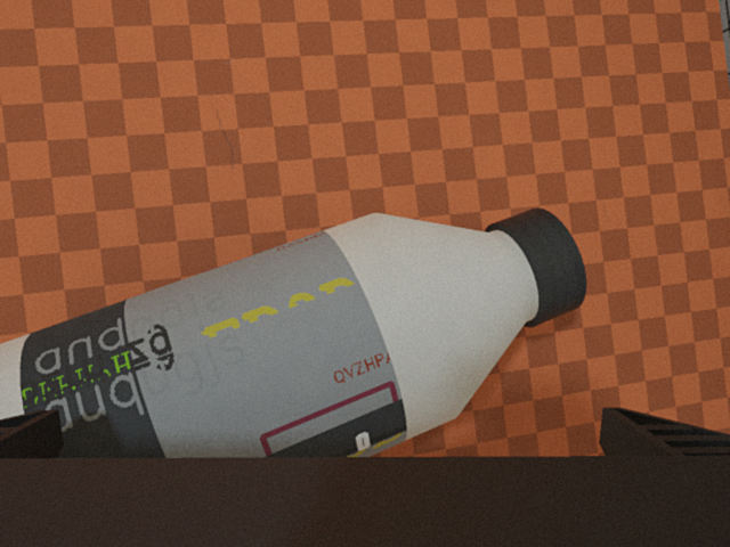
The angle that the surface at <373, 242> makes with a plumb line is 41°.
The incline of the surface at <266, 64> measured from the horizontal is 0°.
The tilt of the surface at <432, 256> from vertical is 48°.
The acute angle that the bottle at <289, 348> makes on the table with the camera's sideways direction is 20°.
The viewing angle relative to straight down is 12°.
